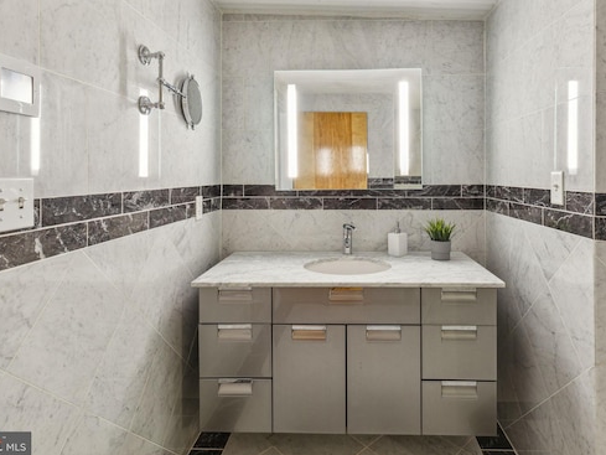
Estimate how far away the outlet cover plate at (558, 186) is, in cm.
164.4
